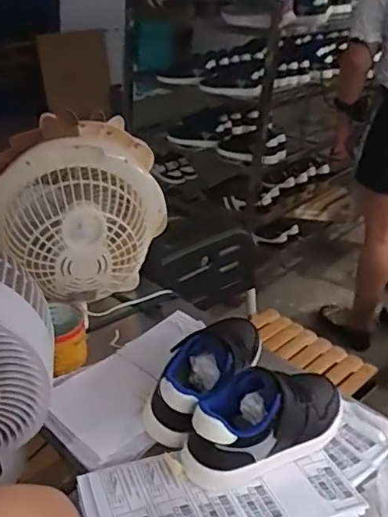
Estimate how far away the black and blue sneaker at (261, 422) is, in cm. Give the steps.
Edges: (181, 462), (337, 388)
Real span across the line of sight ≈ 18.1 cm
Span in the image = sqrt((337 - 181)^2 + (462 - 388)^2) = 173 px
Focal length ≈ 540 px
Depth = focal length * real span / span in the image = 540 * 18.1 / 173 = 56.5 cm
